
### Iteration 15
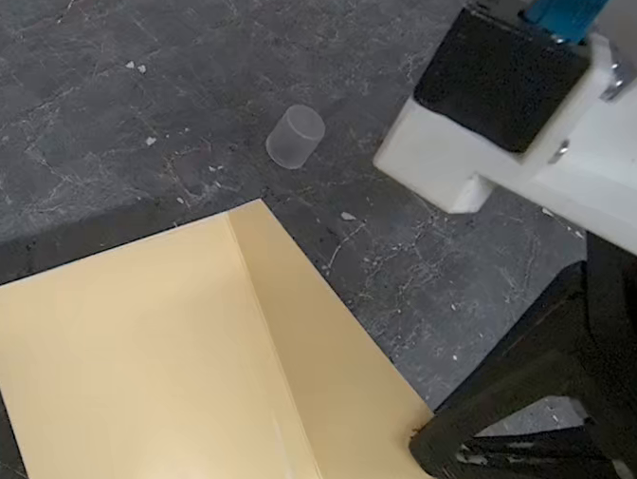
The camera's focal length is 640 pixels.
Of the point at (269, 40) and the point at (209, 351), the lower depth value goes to the point at (209, 351).

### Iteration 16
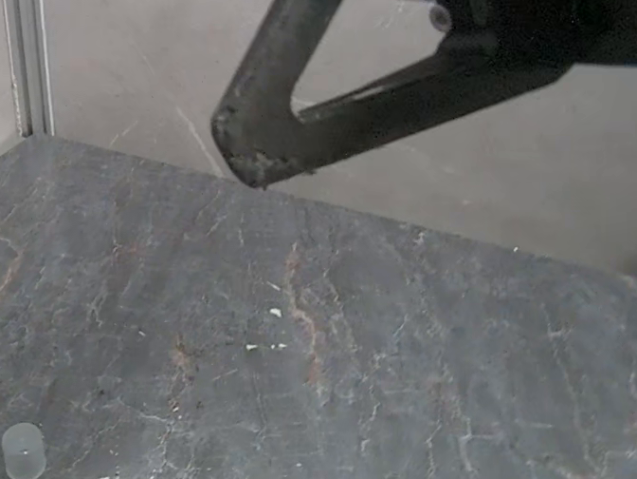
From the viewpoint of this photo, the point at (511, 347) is 21.6 inches away.

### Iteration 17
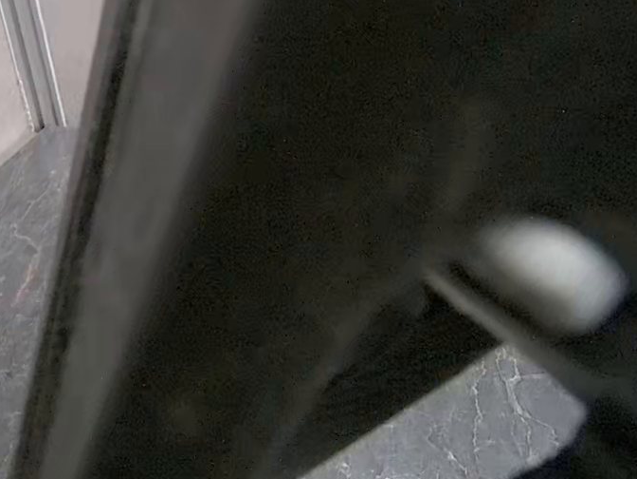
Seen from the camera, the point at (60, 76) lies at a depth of 29.9 inches.
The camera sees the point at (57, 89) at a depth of 30.3 inches.
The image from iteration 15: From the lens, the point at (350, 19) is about 19.8 inches away.
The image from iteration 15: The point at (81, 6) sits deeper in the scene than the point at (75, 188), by 2.7 inches.
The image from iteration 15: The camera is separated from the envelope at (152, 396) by 9.7 inches.
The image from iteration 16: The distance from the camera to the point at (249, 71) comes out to 4.6 inches.
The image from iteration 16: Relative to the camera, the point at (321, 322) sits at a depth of 21.1 inches.
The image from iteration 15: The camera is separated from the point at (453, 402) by 9.3 inches.
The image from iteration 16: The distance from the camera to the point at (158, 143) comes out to 30.5 inches.
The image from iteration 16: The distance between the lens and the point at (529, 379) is 20.6 inches.
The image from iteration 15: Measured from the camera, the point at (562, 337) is 8.1 inches away.
